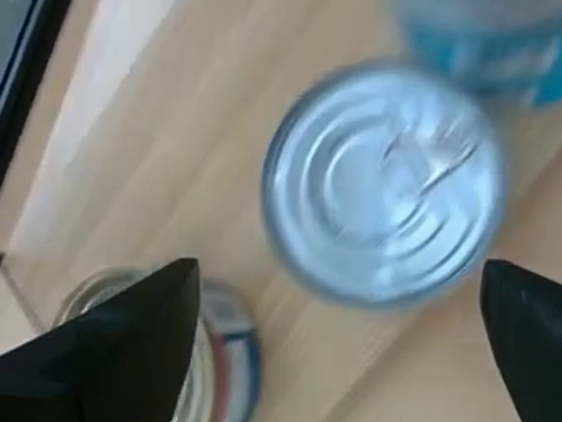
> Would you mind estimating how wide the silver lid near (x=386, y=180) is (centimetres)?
7.9 centimetres
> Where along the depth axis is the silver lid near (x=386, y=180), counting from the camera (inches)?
The camera is 6.5 inches from the silver lid near (x=386, y=180).
